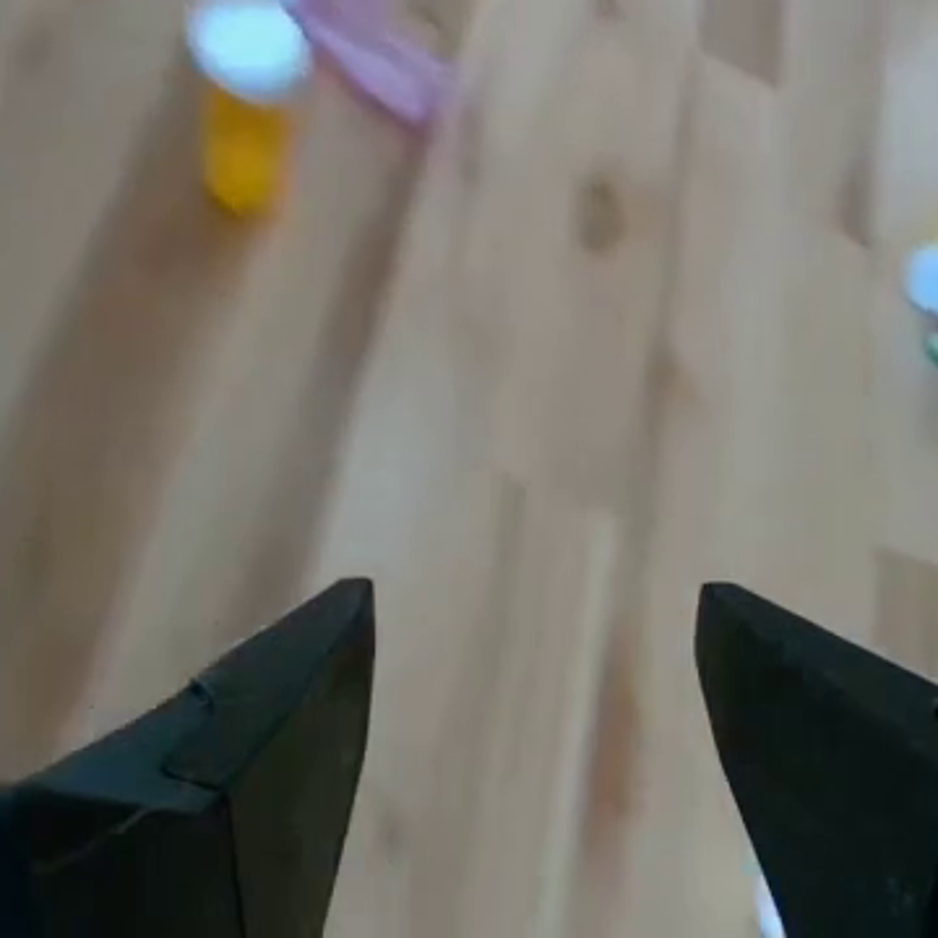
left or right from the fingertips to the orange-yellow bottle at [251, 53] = left
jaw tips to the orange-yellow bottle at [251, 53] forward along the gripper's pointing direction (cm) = 13.8
